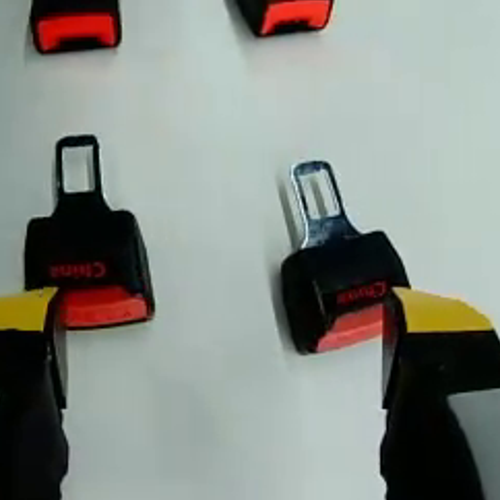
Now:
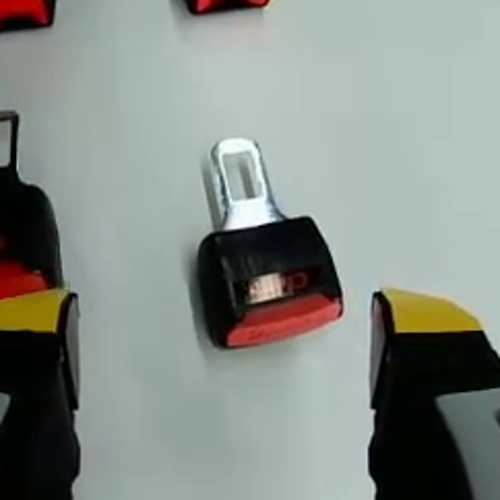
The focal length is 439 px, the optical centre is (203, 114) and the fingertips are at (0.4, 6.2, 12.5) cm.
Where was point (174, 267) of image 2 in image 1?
[260, 282]
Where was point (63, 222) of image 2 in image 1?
[149, 244]
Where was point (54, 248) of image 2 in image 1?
[146, 271]
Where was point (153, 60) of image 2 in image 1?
[220, 83]
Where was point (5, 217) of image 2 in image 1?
[102, 244]
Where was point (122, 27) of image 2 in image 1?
[188, 49]
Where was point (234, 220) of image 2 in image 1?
[315, 236]
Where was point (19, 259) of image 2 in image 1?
[120, 284]
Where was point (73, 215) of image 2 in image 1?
[157, 238]
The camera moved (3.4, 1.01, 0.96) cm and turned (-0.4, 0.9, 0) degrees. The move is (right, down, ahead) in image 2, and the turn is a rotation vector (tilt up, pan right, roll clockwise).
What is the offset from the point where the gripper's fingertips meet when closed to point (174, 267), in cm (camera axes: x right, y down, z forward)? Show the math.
Match in image 1: (260, 282)
Lens distortion: significant, but it mostly cancels in the depth
Without the rotation = (260, 282) rotated by (0.4, -0.9, 0) degrees = (253, 278)
Shift in x = 253 - 174 = 79 px
Pixels from centre = 253 - 203 = 50 px
Depth = (focal length * move right - pixels from centre * move ahead) / shift = (439 * 3.4 - 50 * 0.96) / 79 = (1492.6 - 48) / 79 = 1444.6 / 79 = 18.3 cm
Right of the camera ≈ -1.3 cm
Down from the camera ≈ 6.7 cm
Offset = (right, down, depth) - fingertips = (-1.3, 6.7, 18.3) - (0.4, 6.2, 12.5) = (-1.7, 0.5, 5.8) cm
Between the fingers? no
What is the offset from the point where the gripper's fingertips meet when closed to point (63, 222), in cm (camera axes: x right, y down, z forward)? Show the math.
Match in image 1: (149, 244)
Lens distortion: too large to triangulate
Depth by eye ≈ 18.2 cm
Right of the camera ≈ -6.2 cm
Down from the camera ≈ 4.7 cm
Offset = (right, down, depth) - fingertips = (-6.2, 4.7, 18.2) - (0.4, 6.2, 12.5) = (-6.6, -1.5, 5.7) cm
Between the fingers? no
